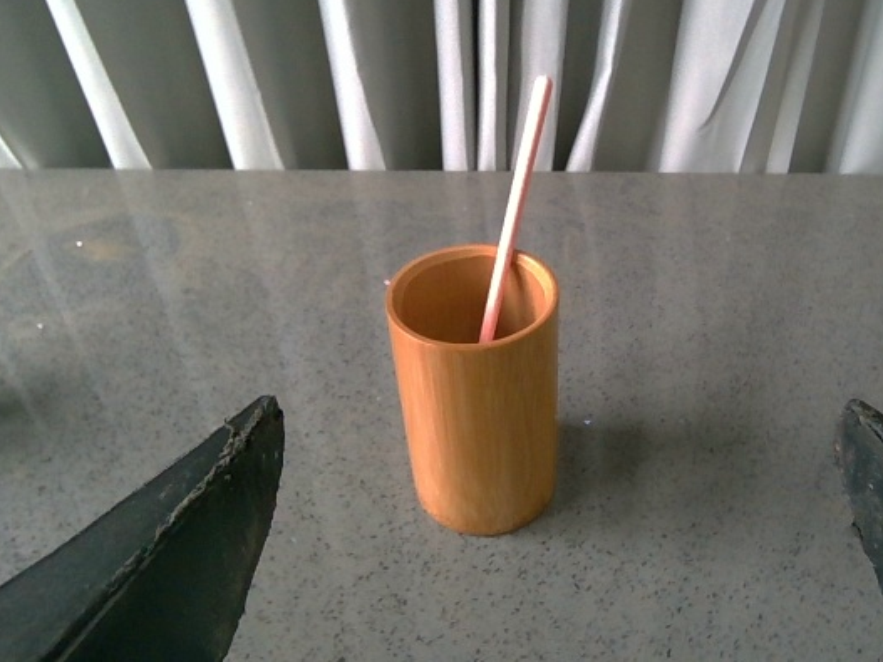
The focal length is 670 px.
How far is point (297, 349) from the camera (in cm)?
47.6
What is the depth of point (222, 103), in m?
0.685
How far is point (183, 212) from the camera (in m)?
0.647
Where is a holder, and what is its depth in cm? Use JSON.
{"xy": [476, 391], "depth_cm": 28.9}
